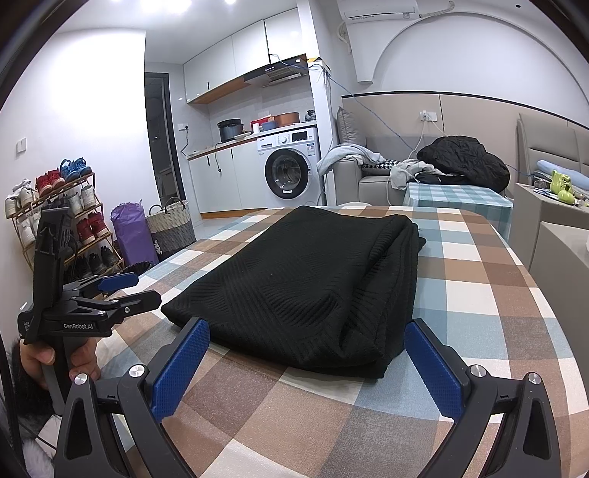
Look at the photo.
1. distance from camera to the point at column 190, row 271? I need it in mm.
407
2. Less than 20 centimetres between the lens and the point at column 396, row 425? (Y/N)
Y
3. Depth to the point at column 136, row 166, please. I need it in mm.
1737
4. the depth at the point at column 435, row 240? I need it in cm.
37
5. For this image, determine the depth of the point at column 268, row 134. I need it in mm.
2356
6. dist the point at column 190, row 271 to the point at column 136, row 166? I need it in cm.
199
